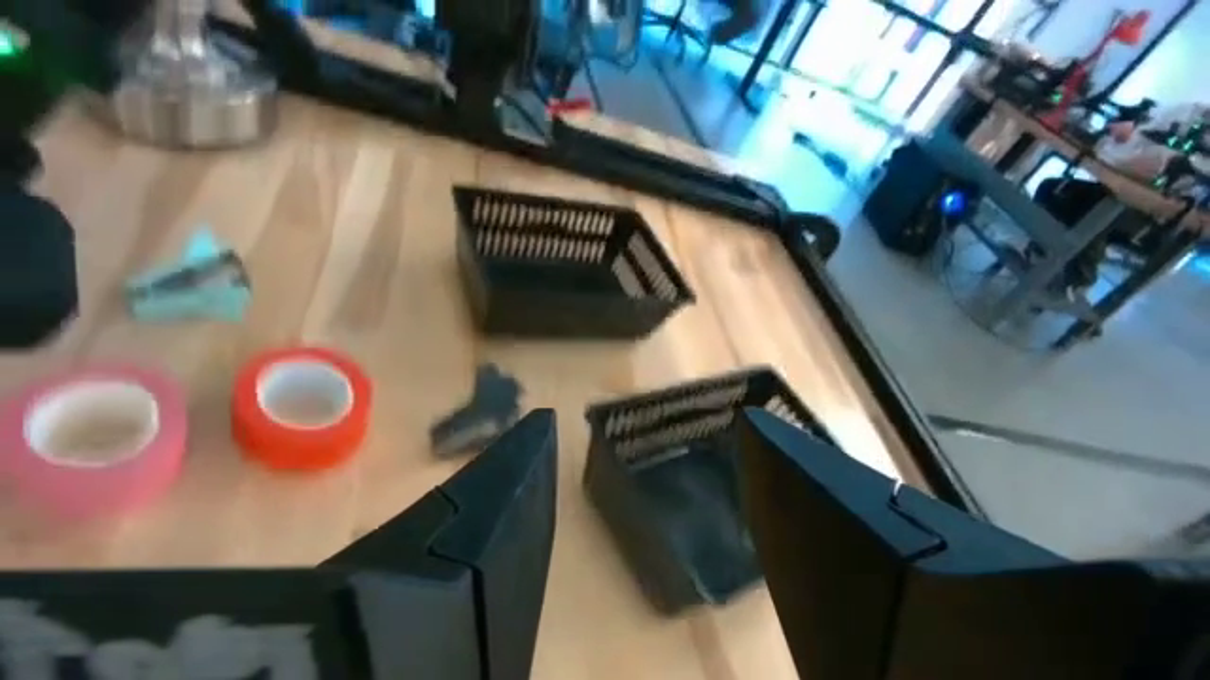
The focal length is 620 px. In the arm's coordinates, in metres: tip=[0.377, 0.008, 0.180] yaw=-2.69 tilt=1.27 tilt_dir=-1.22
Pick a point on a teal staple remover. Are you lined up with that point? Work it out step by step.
Teal staple remover: pixel (195, 289)
Where the gripper would land, going straight down: below the image
Offset right in the image ≈ -0.182 m
Offset up in the image ≈ 0.191 m
Image right, in the arm's axes = (cos(yaw), sin(yaw)) = (cos(-2.69), sin(-2.69)) = (-0.900, -0.436)
Image up, in the arm's axes = (-sin(yaw), cos(yaw)) = (0.436, -0.900)
Move = offset right × image right + offset up × image up = -0.182 × (-0.900, -0.436) + 0.191 × (0.436, -0.900) = (0.247, -0.093) m
Goal = tip + move = (0.377, 0.008) + (0.247, -0.093) = (0.624, -0.085) m
Length of the move = √(0.247² + (-0.093)²) = 0.264 m
Lined up (within 0.02 m)? 0.264 ≥ 0.02, so no
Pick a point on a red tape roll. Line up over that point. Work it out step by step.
Red tape roll: pixel (299, 403)
Where the gripper would land, going straight down: below the image
Offset right in the image ≈ -0.112 m
Offset up in the image ≈ 0.150 m
Image right, in the arm's axes = (cos(yaw), sin(yaw)) = (cos(-2.69), sin(-2.69)) = (-0.900, -0.436)
Image up, in the arm's axes = (-sin(yaw), cos(yaw)) = (0.436, -0.900)
Move = offset right × image right + offset up × image up = -0.112 × (-0.900, -0.436) + 0.150 × (0.436, -0.900) = (0.166, -0.086) m
Goal = tip + move = (0.377, 0.008) + (0.166, -0.086) = (0.543, -0.078) m
Length of the move = √(0.166² + (-0.086)²) = 0.187 m
Lined up before the move (within 0.02 m)? 0.187 ≥ 0.02, so no
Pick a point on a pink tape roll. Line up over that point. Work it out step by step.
Pink tape roll: pixel (95, 425)
Where the gripper would land, going straight down: below the image
Offset right in the image ≈ -0.184 m
Offset up in the image ≈ 0.110 m
Image right, in the arm's axes = (cos(yaw), sin(yaw)) = (cos(-2.69), sin(-2.69)) = (-0.900, -0.436)
Image up, in the arm's axes = (-sin(yaw), cos(yaw)) = (0.436, -0.900)
Move = offset right × image right + offset up × image up = -0.184 × (-0.900, -0.436) + 0.110 × (0.436, -0.900) = (0.214, -0.019) m
Goal = tip + move = (0.377, 0.008) + (0.214, -0.019) = (0.591, -0.011) m
Length of the move = √(0.214² + (-0.019)²) = 0.215 m
Lined up before the move (within 0.02 m)? 0.215 ≥ 0.02, so no
